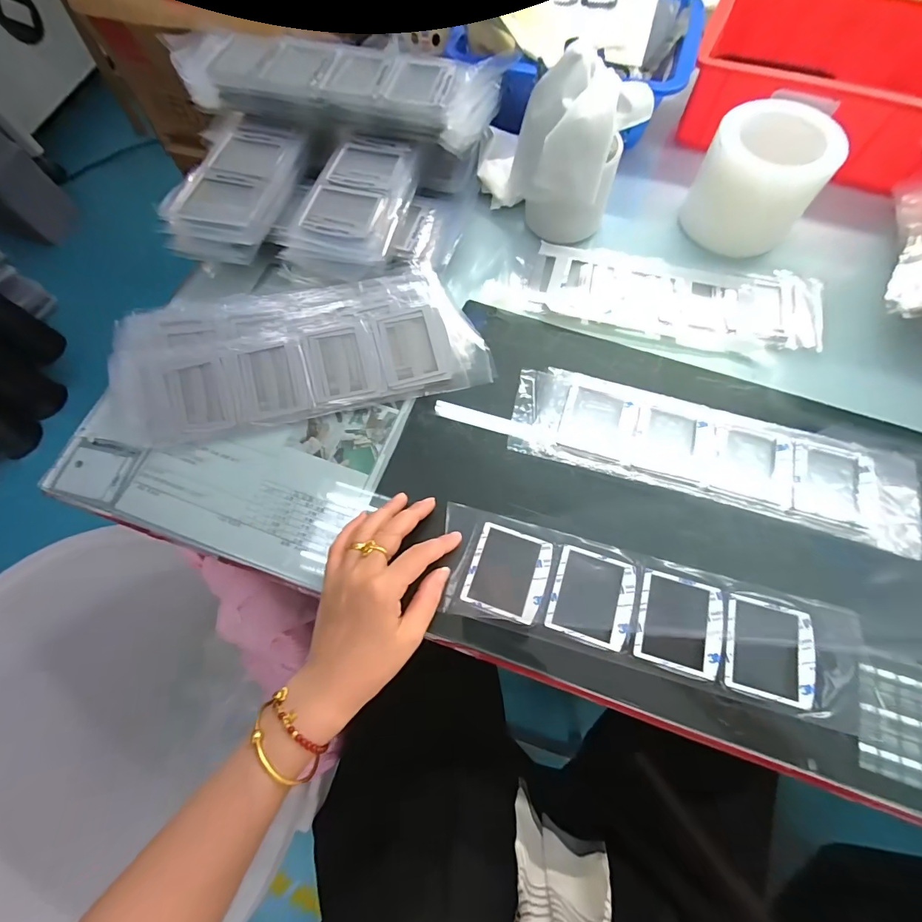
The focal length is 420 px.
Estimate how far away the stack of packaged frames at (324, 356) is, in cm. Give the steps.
Edge pixels: (109, 391), (466, 318)
Physical span ≈ 34.9 cm
Span in the image = √((466 - 109)² + (391 - 318)²) = 364 px
Depth = focal length × physical span / span in the image = 420 × 34.9 / 364 = 40.3 cm
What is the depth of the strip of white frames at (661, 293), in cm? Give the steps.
Edge pixels: (536, 287), (823, 320)
Physical span ≈ 29.4 cm
Span in the image = √((823 - 536)² + (320 - 287)²) = 289 px
Depth = focal length × physical span / span in the image = 420 × 29.4 / 289 = 42.7 cm
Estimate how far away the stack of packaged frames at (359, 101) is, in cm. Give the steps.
Edge pixels: (176, 70), (498, 103)
Physical span ≈ 35.5 cm
Span in the image = √((498 - 176)² + (103 - 70)²) = 324 px
Depth = focal length × physical span / span in the image = 420 × 35.5 / 324 = 46.0 cm
